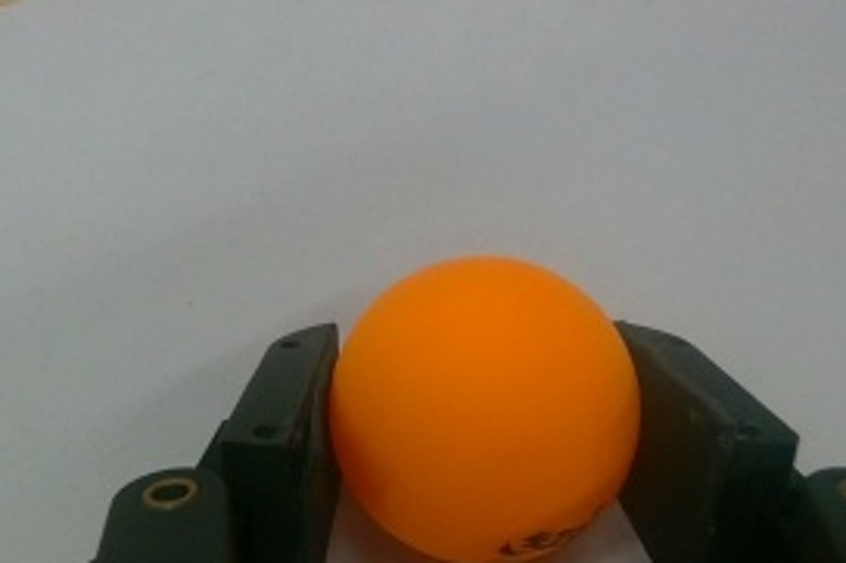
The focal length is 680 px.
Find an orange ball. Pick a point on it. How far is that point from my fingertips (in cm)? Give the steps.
Where the fingertips would meet: at (464, 385), depth ≈ 11.2 cm
Orange ball: at (483, 381), depth ≈ 7.8 cm
Ahead = object depth - fingertip depth = 7.8 - 11.2 = -3.4 cm
Right of the fingertips ≈ -0.1 cm
Down from the fingertips ≈ -0.1 cm
Distance = √(ahead² + right² + down²) = √((-3.4)² + (-0.1)² + (-0.1)²) = 3.4 cm
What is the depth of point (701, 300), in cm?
12.1
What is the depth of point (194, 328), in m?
0.12
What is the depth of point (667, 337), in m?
0.09
